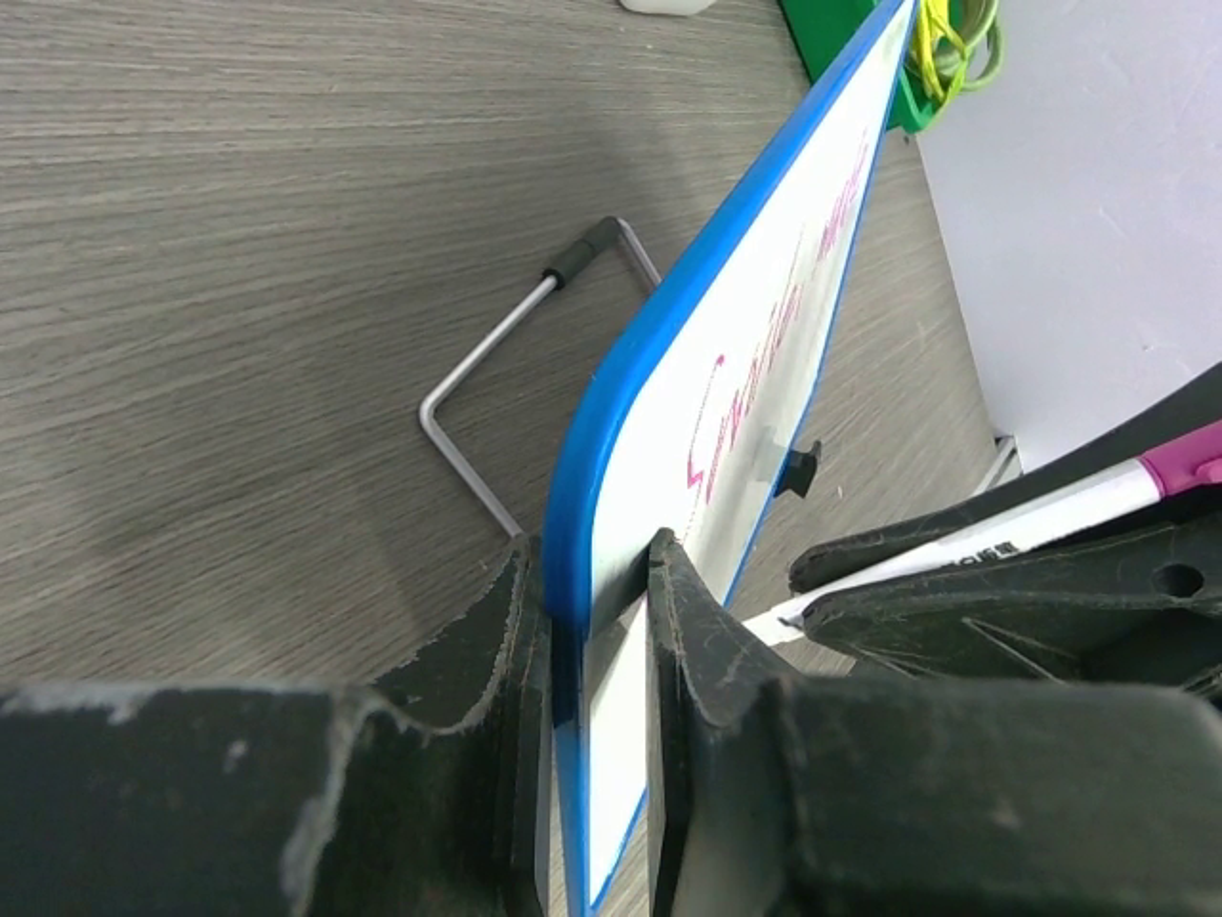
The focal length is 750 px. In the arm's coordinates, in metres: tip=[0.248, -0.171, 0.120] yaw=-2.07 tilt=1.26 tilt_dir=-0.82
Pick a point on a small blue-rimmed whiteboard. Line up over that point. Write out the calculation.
Small blue-rimmed whiteboard: pixel (694, 405)
Going straight down, the gripper lands at: (338, 588)
Offset right in the picture ≈ 0.002 m
Offset up in the picture ≈ 0.026 m
Picture right, in the arm's axes = (cos(yaw), sin(yaw)) = (cos(-2.07), sin(-2.07)) = (-0.479, -0.878)
Picture up, in the arm's axes = (-sin(yaw), cos(yaw)) = (0.878, -0.479)
Move = offset right · picture right + offset up · picture up = 0.002 · (-0.479, -0.878) + 0.026 · (0.878, -0.479) = (0.022, -0.014) m
New position = tip + move = (0.248, -0.171) + (0.022, -0.014) = (0.270, -0.185) m
Length of the move = √(0.022² + (-0.014)²) = 0.026 m
Lined up before the move (within 0.02 m)? 0.026 ≥ 0.02, so no
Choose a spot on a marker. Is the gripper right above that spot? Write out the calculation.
Marker: pixel (1186, 463)
Going straight down, the gripper lands at: (338, 588)
Offset right in the picture ≈ 0.104 m
Offset up in the picture ≈ 0.022 m
Picture right, in the arm's axes = (cos(yaw), sin(yaw)) = (cos(-2.07), sin(-2.07)) = (-0.479, -0.878)
Picture up, in the arm's axes = (-sin(yaw), cos(yaw)) = (0.878, -0.479)
Move = offset right · picture right + offset up · picture up = 0.104 · (-0.479, -0.878) + 0.022 · (0.878, -0.479) = (-0.030, -0.102) m
New position = tip + move = (0.248, -0.171) + (-0.030, -0.102) = (0.218, -0.273) m
Length of the move = √((-0.030)² + (-0.102)²) = 0.106 m
Lined up (within 0.02 m)? 0.106 ≥ 0.02, so no
